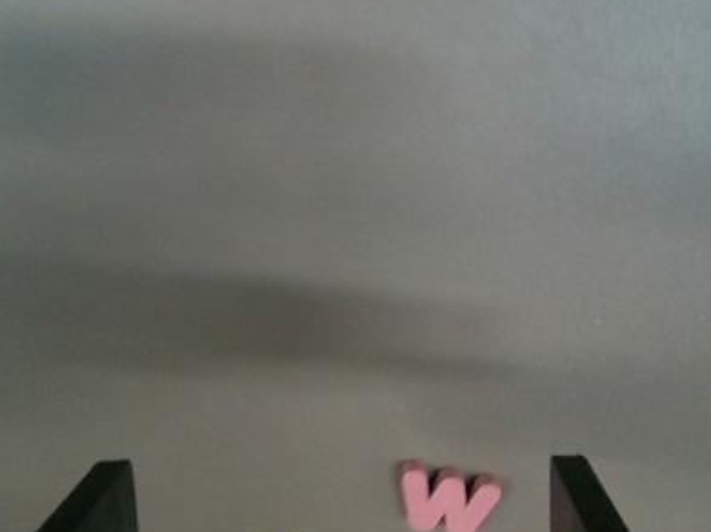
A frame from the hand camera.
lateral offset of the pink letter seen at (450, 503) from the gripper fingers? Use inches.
It's 1.3 inches right.

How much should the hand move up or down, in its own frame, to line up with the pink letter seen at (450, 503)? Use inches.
You'd move 2.2 inches down.

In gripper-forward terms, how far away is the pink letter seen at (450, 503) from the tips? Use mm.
Looks like 82 millimetres.

